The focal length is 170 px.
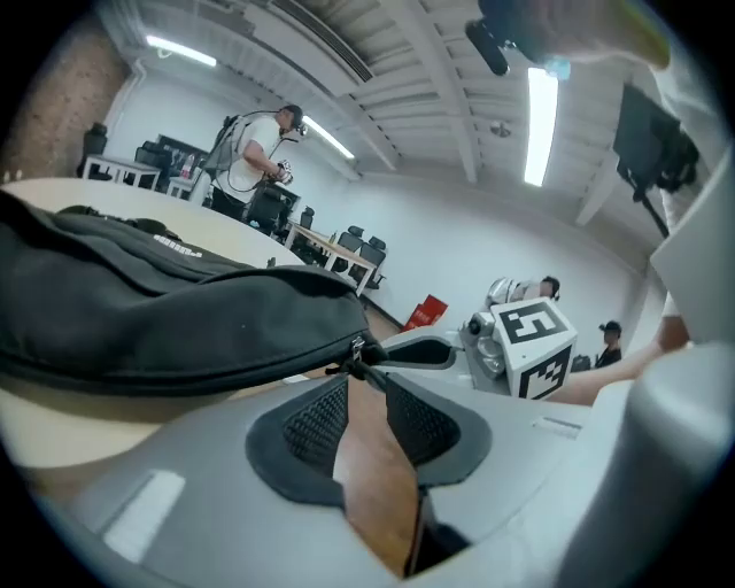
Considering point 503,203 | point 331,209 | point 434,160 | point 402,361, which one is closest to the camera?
point 402,361

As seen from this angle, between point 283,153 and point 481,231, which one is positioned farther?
point 283,153

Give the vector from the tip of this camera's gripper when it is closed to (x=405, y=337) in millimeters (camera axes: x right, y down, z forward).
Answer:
(36, -1, 80)

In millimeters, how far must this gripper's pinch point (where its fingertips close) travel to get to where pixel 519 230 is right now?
3112

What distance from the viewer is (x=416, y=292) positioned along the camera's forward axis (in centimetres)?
296.8

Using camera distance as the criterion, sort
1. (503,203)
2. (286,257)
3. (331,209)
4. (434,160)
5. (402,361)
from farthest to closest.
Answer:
(331,209), (434,160), (503,203), (286,257), (402,361)

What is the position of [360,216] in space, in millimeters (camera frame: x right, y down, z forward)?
(-170, -1755, 3927)

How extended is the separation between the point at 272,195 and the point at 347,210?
195.9 centimetres

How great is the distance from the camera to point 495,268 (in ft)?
7.349

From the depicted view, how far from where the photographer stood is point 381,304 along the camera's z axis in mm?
3344

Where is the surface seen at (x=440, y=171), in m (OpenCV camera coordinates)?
(1.378, -2.242, 2.763)

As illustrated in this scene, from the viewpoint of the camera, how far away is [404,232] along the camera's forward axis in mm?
3212

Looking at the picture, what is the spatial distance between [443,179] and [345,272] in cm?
251.8

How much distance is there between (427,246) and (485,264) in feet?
3.311

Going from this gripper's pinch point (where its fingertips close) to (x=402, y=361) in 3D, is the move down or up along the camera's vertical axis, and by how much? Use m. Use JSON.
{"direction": "down", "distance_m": 0.024}

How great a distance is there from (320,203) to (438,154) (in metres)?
3.349

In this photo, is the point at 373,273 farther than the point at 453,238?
Yes

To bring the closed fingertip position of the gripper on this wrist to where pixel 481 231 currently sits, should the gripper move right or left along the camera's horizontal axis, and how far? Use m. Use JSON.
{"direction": "right", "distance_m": 1.797}

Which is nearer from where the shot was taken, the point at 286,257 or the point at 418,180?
the point at 286,257

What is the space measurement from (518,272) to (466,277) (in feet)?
2.545

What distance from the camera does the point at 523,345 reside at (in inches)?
4.44

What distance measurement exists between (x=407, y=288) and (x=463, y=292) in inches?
38.15

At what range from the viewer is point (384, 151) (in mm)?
2900

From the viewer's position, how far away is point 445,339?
17.6 cm

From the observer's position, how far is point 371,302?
3.462 metres

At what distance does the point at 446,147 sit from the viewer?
2.270 metres

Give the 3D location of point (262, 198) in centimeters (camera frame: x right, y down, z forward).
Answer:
(-186.7, -165.1, 261.6)
